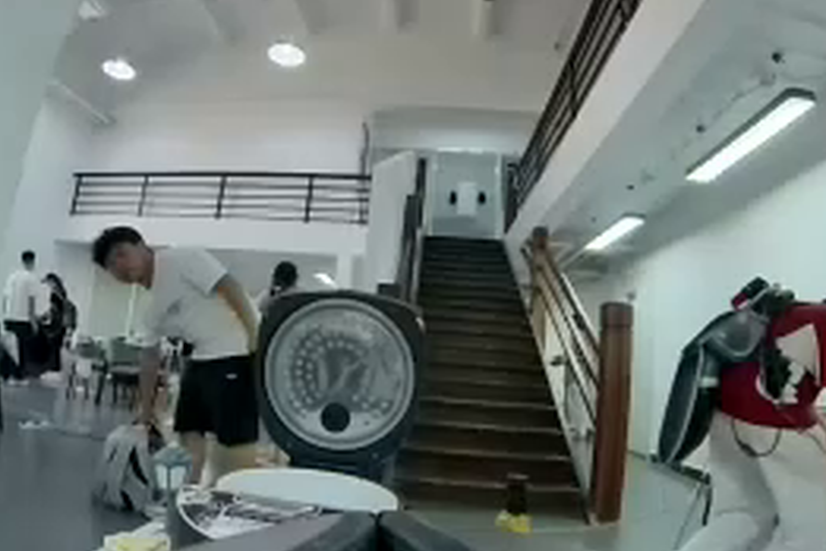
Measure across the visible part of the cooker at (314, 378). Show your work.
Physical size ≈ 25.3 cm
Opposite edges: (256, 371), (419, 392)
Apparent size = sqrt((419 - 256)^2 + (392 - 371)^2) = 164 px
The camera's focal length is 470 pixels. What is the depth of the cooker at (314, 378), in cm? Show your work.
Distance = focal length * physical size / apparent size = 470 * 25.3 / 164 = 72.5 cm
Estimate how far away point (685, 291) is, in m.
3.653
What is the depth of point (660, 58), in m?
1.993
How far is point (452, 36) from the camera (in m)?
6.578
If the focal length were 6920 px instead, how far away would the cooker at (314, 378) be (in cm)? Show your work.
Distance = focal length * physical size / apparent size = 6920 * 25.3 / 164 = 1067.5 cm
